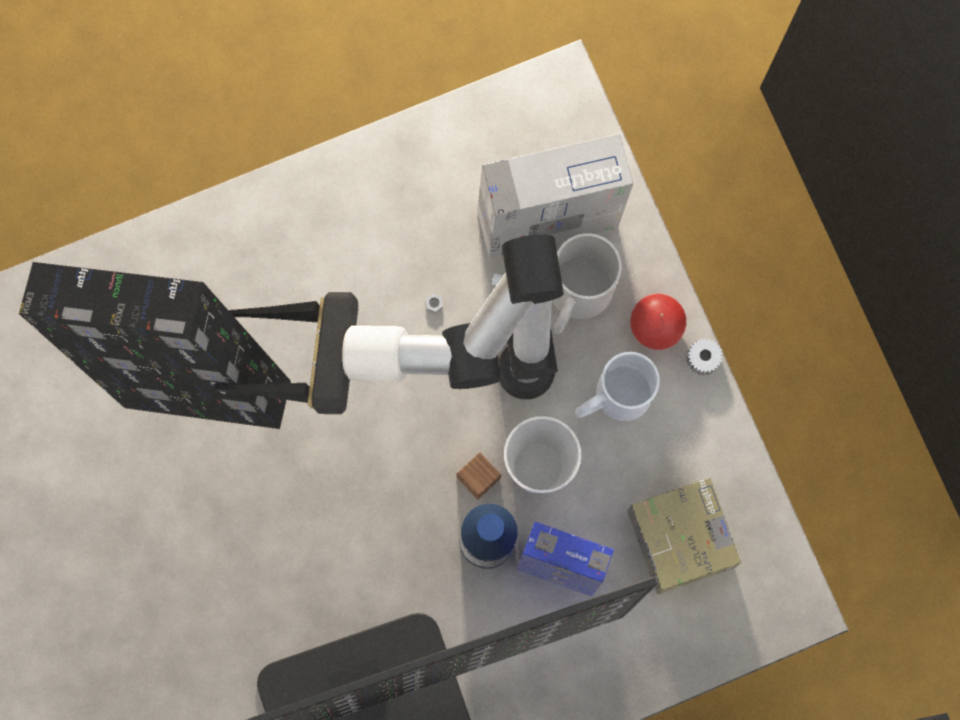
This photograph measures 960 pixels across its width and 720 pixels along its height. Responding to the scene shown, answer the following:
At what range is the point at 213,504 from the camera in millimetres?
2773

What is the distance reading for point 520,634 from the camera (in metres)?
2.311

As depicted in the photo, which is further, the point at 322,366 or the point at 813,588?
the point at 813,588

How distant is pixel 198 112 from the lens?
139.10 inches

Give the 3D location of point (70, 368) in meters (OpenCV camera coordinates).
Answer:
(-0.483, 0.010, 2.799)

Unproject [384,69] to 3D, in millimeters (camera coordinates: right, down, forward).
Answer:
(-143, -435, 3554)

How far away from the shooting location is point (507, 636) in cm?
228.5

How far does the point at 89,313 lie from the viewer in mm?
2302

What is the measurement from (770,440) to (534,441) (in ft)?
2.520

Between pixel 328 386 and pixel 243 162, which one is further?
pixel 243 162

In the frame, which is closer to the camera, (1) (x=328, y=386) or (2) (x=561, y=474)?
(1) (x=328, y=386)

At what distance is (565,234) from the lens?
2.816 meters

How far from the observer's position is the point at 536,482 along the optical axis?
2785 mm

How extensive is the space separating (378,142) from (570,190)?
318 millimetres

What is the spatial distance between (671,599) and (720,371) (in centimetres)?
27.8

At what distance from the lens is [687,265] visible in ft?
11.515

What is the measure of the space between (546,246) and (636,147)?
4.277ft

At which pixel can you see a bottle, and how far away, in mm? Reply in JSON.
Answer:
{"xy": [488, 536], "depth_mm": 2638}

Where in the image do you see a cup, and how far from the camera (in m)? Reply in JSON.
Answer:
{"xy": [542, 454], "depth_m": 2.792}
